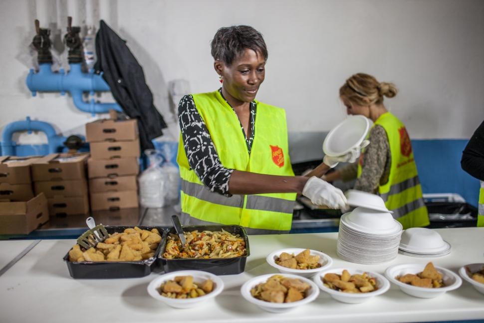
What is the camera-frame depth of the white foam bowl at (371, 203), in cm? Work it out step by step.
Edge pixels: (347, 203), (392, 211)
True size parallel to the image plane ≈ 18.3 cm
Size in the image = √((392 - 347)² + (211 - 203)²) = 46 px
Focal length ≈ 400 px
Distance = focal length × true size / size in the image = 400 × 18.3 / 46 = 159.1 cm
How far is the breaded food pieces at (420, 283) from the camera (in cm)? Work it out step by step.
Edge pixels: (411, 282), (433, 284)
True size parallel to the image plane ≈ 7.6 cm
Size in the image = √((433 - 411)² + (284 - 282)²) = 22 px
Distance = focal length × true size / size in the image = 400 × 7.6 / 22 = 138.2 cm
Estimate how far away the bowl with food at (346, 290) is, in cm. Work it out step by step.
Edge pixels: (314, 281), (390, 287)
True size parallel to the image plane ≈ 26.5 cm
Size in the image = √((390 - 314)² + (287 - 281)²) = 76 px
Distance = focal length × true size / size in the image = 400 × 26.5 / 76 = 139.5 cm
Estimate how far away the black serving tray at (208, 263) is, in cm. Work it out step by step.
Edge pixels: (160, 250), (249, 250)
True size parallel to the image plane ≈ 33.8 cm
Size in the image = 249 - 160 = 89 px
Distance = focal length × true size / size in the image = 400 × 33.8 / 89 = 151.9 cm
